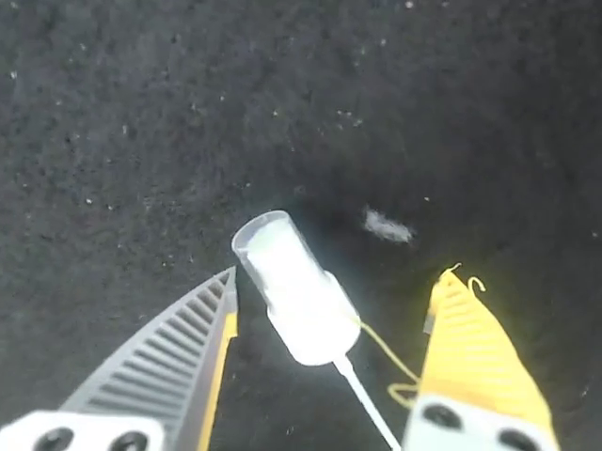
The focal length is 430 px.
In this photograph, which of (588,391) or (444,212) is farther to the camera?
(588,391)

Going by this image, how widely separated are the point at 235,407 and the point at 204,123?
0.395 ft

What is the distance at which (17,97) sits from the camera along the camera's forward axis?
111 mm

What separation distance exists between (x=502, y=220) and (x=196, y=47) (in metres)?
0.10

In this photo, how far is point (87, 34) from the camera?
0.10 m

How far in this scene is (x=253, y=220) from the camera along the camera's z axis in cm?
12.5

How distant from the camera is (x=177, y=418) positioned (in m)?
0.08

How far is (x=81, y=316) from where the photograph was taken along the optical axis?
0.15 m

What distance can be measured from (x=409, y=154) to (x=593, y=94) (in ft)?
0.15

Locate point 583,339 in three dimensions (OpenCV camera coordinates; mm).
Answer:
(104, 42, 151)

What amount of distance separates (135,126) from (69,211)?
37 millimetres

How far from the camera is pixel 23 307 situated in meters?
0.15

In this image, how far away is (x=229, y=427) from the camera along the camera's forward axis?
0.600 feet

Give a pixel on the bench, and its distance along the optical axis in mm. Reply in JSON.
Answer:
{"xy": [142, 113], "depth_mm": 112}

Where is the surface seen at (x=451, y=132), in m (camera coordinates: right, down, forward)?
(0.042, -0.023, 0.113)

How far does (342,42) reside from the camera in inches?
3.97

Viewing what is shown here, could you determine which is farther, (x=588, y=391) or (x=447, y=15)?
(x=588, y=391)

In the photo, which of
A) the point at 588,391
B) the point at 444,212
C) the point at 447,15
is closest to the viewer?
the point at 447,15
